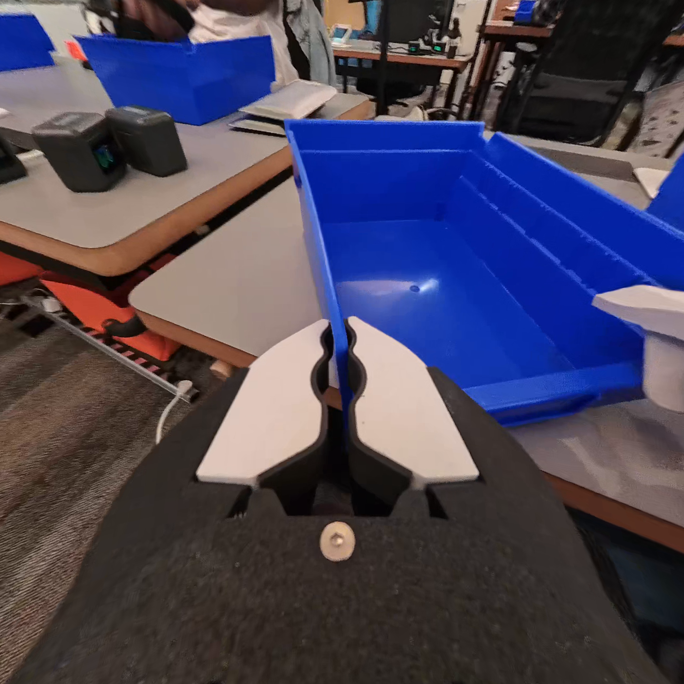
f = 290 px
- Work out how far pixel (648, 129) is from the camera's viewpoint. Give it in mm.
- Looks like 1744 mm.
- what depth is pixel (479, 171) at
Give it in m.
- That's 0.303 m.
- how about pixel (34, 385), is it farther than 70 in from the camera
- no
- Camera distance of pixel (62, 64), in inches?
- Roughly 34.1 in from the viewpoint.
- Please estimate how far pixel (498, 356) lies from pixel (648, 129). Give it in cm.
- Around 264.5 cm.
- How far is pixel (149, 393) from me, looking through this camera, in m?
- Around 1.009 m.
